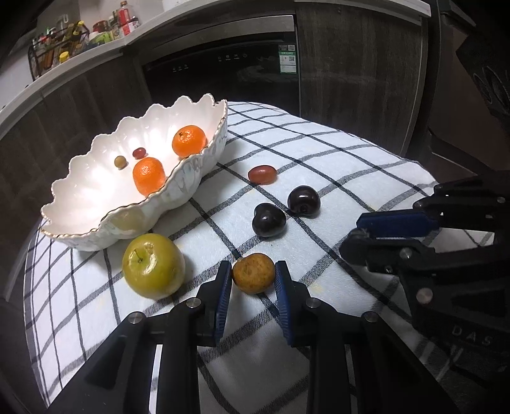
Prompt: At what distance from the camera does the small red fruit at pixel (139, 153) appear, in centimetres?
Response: 26.8 centimetres.

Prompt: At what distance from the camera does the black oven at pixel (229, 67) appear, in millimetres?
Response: 446 millimetres.

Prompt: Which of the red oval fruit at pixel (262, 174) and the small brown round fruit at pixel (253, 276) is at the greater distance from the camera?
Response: The red oval fruit.

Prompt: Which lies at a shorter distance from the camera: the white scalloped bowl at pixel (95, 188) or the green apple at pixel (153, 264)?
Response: The green apple.

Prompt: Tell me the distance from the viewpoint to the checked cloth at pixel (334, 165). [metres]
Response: 0.201 metres.

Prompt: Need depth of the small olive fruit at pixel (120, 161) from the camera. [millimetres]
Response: 258 millimetres.

